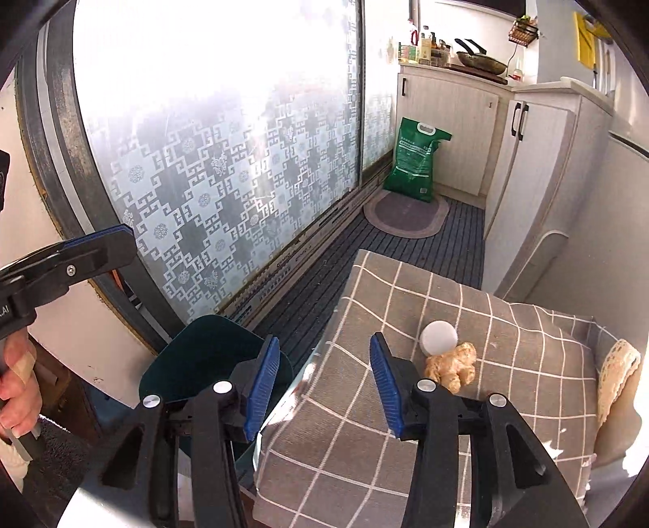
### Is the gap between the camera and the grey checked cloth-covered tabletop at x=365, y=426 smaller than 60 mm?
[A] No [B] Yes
[A]

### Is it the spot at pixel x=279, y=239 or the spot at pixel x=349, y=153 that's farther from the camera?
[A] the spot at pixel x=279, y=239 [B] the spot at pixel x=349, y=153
[B]

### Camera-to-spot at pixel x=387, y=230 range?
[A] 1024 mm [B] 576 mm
[A]

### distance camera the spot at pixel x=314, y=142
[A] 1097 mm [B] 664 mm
[B]

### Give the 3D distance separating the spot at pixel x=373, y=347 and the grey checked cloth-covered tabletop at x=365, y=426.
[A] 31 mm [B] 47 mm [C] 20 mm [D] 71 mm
[D]

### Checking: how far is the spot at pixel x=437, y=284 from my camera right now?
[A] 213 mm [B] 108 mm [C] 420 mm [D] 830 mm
[A]

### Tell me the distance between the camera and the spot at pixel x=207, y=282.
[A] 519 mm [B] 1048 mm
[A]

